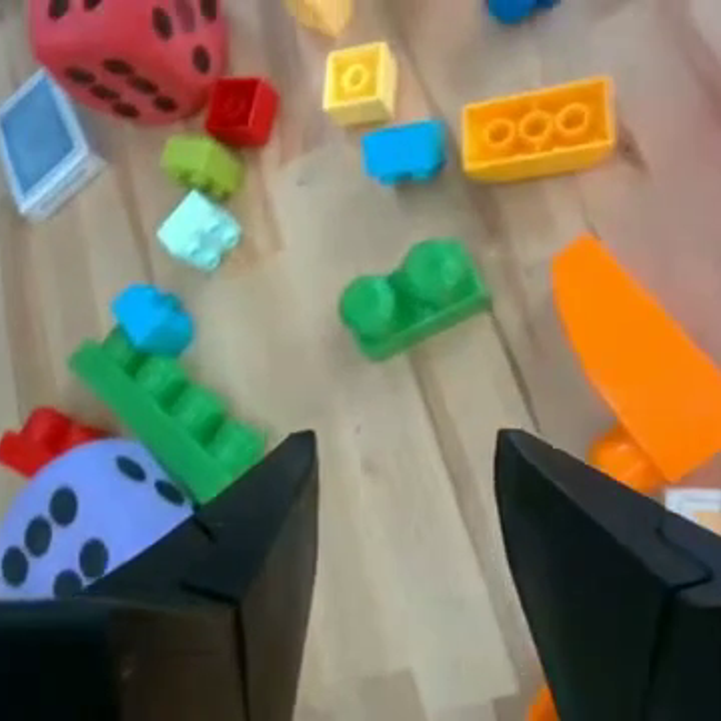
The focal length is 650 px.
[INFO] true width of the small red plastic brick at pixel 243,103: 1.5 inches.
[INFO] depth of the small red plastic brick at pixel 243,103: 14.1 inches.
